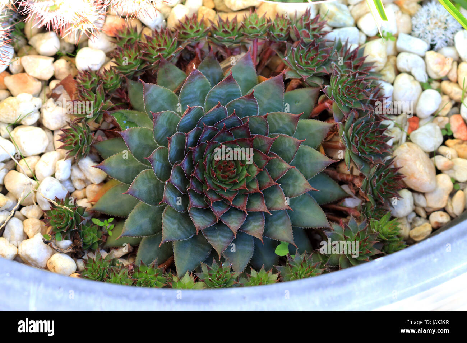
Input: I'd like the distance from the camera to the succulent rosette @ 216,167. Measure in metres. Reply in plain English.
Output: In this image, the depth of the succulent rosette @ 216,167 is roughly 0.330 m.
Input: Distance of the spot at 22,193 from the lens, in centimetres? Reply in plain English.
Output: Along the camera's viewing axis, the spot at 22,193 is 35.8 cm out.
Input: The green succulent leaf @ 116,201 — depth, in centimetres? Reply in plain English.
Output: In this image, the depth of the green succulent leaf @ 116,201 is roughly 34.8 cm.
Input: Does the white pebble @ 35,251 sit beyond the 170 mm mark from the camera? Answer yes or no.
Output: Yes.
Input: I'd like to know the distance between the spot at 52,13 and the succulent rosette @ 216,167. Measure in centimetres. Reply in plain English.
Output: The distance separating the spot at 52,13 and the succulent rosette @ 216,167 is roughly 13.3 cm.
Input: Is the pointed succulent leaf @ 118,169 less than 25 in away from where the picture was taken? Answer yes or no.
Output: Yes.
